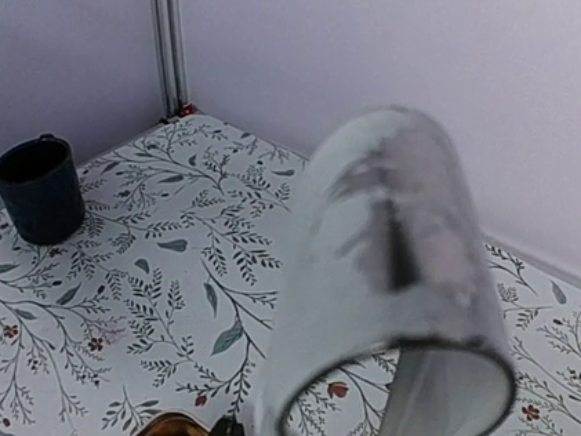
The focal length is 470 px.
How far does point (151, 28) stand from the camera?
0.644 meters

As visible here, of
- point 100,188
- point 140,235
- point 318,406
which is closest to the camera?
point 318,406

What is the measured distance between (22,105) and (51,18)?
119 mm

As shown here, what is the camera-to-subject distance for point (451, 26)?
1.307ft

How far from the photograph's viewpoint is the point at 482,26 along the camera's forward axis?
1.242 feet

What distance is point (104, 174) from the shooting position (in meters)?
0.564

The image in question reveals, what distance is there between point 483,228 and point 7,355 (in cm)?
48.8

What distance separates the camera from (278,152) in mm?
595

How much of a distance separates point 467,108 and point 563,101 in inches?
3.90

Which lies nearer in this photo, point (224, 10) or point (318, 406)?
point (318, 406)

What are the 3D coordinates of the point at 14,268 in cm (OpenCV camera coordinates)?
(-28.8, 5.5, 43.3)

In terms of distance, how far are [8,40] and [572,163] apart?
2.118ft

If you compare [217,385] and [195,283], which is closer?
[217,385]

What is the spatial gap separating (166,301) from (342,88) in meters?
0.301

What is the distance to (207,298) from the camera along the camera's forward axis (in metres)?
0.408

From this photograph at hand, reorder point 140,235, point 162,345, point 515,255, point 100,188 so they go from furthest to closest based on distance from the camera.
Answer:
point 100,188
point 140,235
point 515,255
point 162,345

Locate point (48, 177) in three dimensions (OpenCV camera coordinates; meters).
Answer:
(-0.235, -0.037, 0.415)

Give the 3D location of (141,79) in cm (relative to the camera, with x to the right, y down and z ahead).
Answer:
(-22.9, -20.8, 67.1)

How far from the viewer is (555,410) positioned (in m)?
0.304

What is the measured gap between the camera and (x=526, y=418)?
0.302 m

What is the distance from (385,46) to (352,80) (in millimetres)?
62

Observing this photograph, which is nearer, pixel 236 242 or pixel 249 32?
pixel 236 242

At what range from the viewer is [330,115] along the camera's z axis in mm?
550
